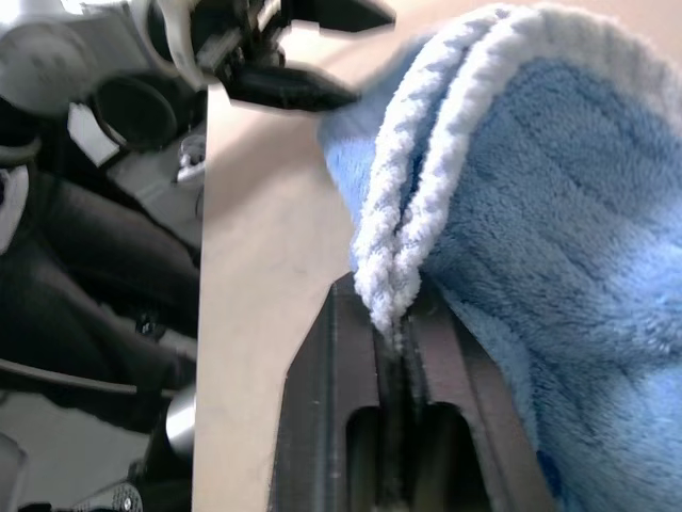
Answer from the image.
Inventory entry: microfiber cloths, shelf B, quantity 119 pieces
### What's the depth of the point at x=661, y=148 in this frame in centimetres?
8.3

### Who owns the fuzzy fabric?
I can't tell from the photo who owns it.

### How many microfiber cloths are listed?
The entry lists 119 pieces.

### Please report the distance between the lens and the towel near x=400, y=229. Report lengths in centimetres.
7.0

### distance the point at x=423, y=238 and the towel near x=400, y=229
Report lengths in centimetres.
0.4

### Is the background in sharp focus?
No, the background looks rather blurry.

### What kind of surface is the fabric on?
It's on a light tan, flat surface that looks like a tabletop.

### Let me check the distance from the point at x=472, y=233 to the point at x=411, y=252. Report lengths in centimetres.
2.2

